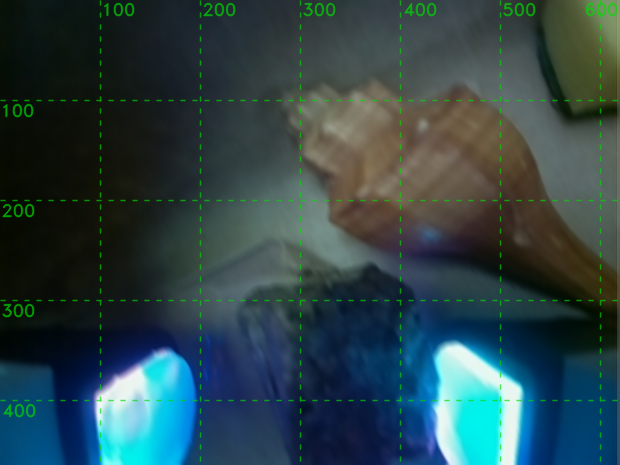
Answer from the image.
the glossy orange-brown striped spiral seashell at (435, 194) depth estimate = 47 mm
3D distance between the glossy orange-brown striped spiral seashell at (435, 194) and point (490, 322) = 32 mm
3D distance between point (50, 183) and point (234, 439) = 69 mm
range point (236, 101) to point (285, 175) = 19 mm
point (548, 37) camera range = 61 mm
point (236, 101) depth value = 68 mm
